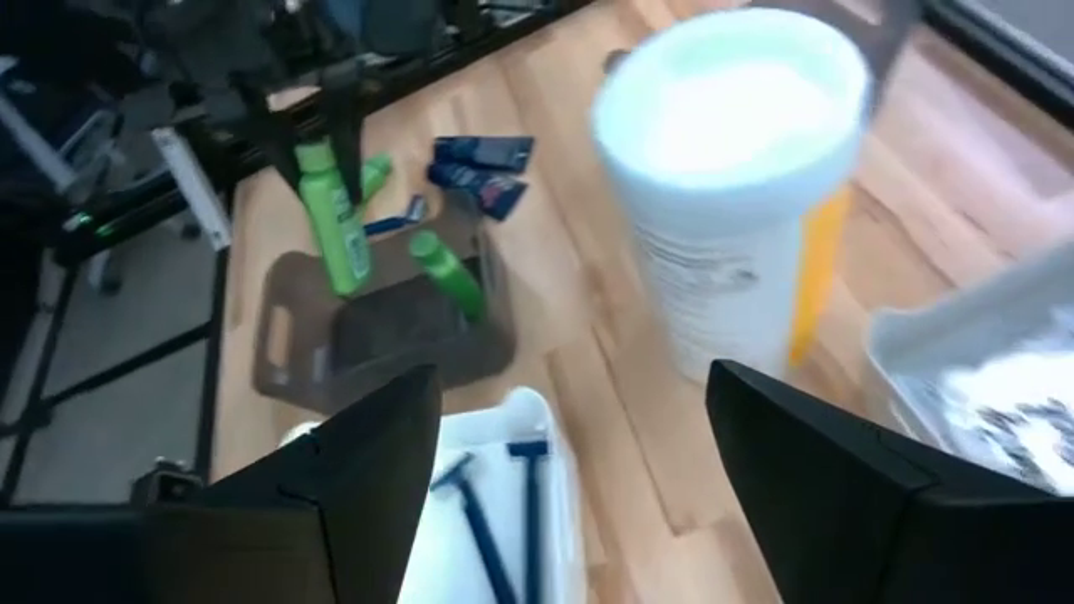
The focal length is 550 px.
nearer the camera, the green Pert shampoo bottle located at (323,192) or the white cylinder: the white cylinder
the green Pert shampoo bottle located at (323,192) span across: 2.8 cm
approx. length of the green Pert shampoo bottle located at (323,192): 9.6 cm
